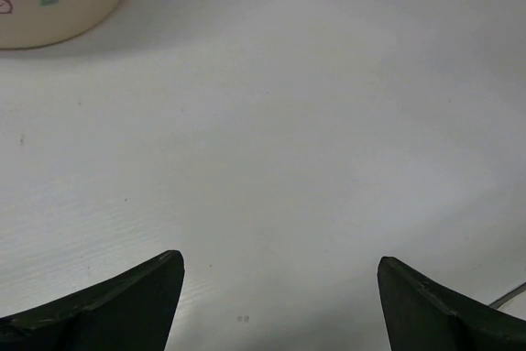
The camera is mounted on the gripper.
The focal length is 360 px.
<question>the beige bin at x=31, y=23 less than 20cm from the end effector fingertips
Reply YES or NO.</question>
<answer>NO</answer>
